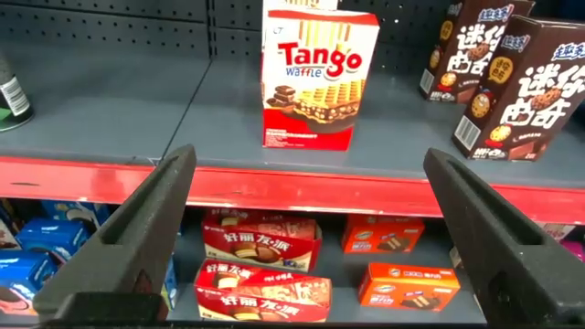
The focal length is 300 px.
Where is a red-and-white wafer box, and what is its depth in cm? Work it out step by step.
Pixel: (314, 78)
Edges: (262, 73), (368, 76)
Span in the image = sqrt((368 - 262)^2 + (76 - 73)^2) = 106 px
True span ≈ 9.8 cm
Depth = focal length * true span / span in the image = 300 * 9.8 / 106 = 27.7 cm
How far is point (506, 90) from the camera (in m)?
0.301
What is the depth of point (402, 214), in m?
0.332
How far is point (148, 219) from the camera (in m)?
0.084
